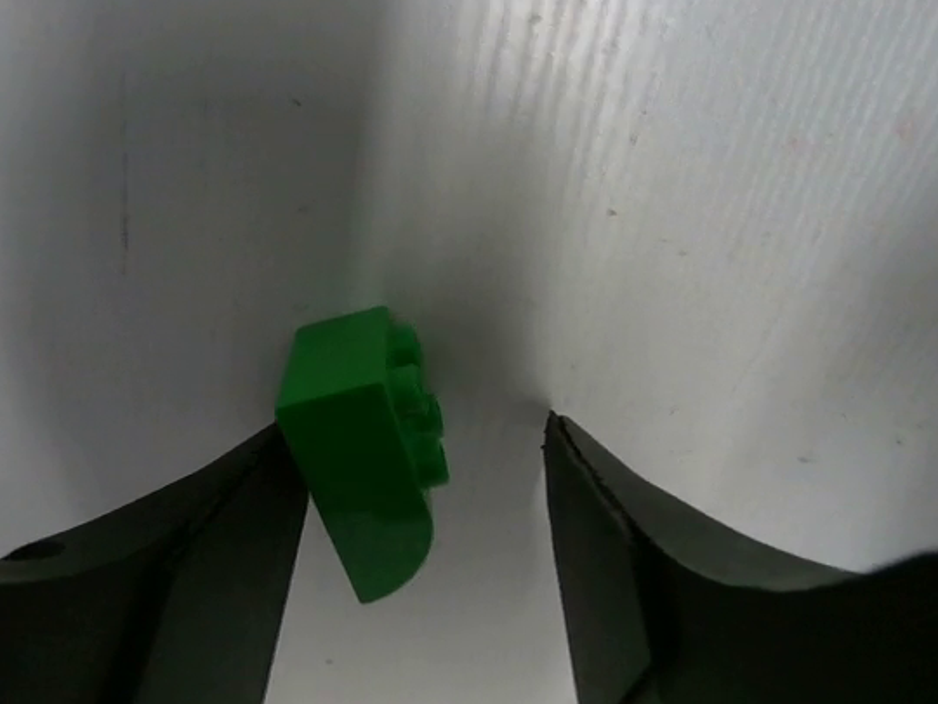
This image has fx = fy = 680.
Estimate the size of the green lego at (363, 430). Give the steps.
Physical size ≈ 5.1 cm
Edge pixels: (329, 320), (409, 577)
Size in pixels = √((409 − 329)² + (577 − 320)²) = 269 px
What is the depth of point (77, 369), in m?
0.14
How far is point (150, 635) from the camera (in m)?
0.07
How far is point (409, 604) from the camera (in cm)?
17.5
